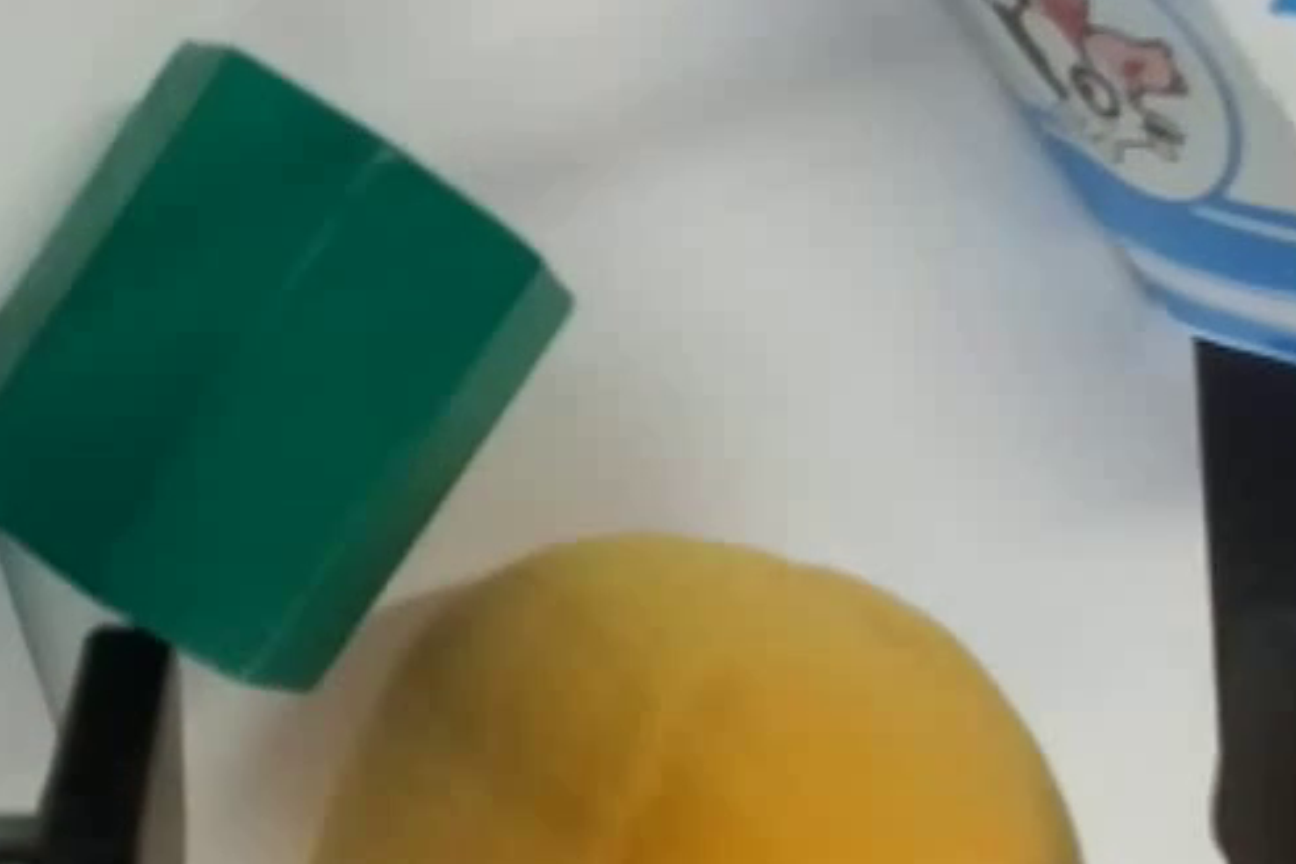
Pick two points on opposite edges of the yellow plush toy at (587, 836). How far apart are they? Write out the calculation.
Physical size ≈ 6.5 cm
Endpoints: (307, 859), (1063, 799)
Size in the image = √((1063 - 307)² + (859 - 799)²) = 758 px
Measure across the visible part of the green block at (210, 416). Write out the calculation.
Physical size ≈ 4.2 cm
Endpoints: (85, 596), (397, 149)
Size in the image = √((397 - 85)² + (596 - 149)²) = 545 px
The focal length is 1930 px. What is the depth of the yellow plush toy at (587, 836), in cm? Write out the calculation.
Depth = focal length × physical size / size in the image = 1930 × 6.5 / 758 = 16.6 cm
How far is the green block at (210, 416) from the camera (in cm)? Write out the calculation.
Depth = focal length × physical size / size in the image = 1930 × 4.2 / 545 = 14.9 cm
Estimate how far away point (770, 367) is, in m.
0.199
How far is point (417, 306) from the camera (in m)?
0.149
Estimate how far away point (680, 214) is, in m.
0.191
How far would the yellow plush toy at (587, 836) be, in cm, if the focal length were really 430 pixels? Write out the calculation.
Depth = focal length × physical size / size in the image = 430 × 6.5 / 758 = 3.7 cm
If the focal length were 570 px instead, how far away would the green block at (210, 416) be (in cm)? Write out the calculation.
Depth = focal length × physical size / size in the image = 570 × 4.2 / 545 = 4.4 cm
